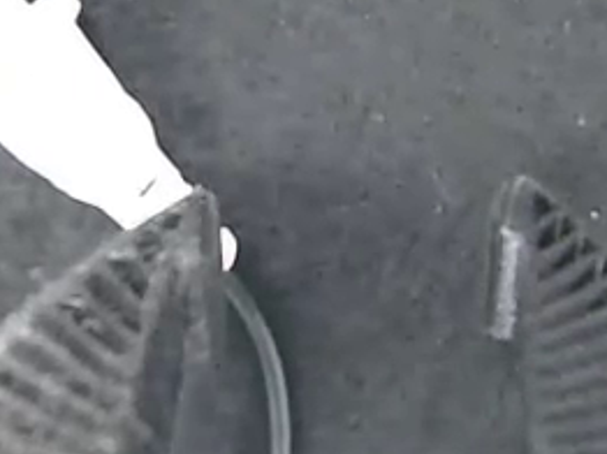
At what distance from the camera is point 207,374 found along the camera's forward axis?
0.438 feet

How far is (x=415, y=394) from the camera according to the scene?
13.7cm

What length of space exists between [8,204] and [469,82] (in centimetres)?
5.9

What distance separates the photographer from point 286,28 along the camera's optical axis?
5.07 inches

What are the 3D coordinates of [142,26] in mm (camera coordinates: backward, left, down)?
(-127, 20, -24)

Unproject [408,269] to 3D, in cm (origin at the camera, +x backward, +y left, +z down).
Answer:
(-13.4, -1.3, 0.5)

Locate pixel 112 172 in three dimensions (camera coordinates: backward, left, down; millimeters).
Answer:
(-126, 23, -7)

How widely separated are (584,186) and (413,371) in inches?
1.26

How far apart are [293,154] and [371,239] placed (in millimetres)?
15

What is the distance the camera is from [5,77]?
11.9 cm

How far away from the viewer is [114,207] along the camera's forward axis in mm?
128

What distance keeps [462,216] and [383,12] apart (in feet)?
0.091

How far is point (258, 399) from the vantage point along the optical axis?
13.5cm

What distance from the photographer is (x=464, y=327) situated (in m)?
0.136

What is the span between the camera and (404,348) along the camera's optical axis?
136mm

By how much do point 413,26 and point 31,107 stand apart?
0.156 feet

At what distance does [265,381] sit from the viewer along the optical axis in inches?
5.31
